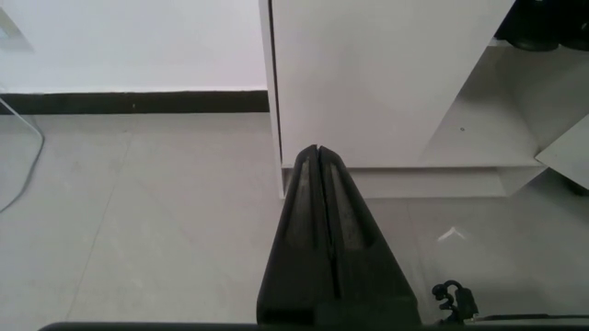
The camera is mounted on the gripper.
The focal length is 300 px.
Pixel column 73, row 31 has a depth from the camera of 21 inches.
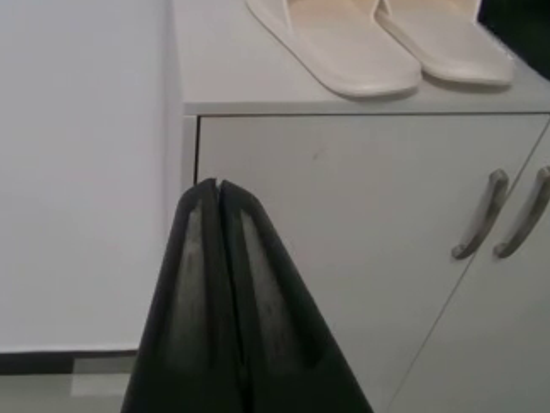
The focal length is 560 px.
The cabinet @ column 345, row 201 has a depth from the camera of 15 inches.
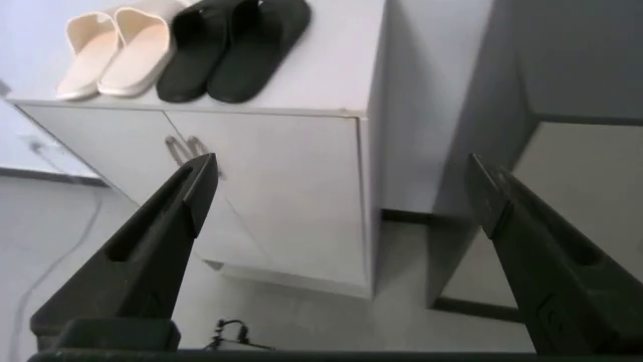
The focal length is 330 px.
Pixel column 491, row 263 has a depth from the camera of 23 inches.
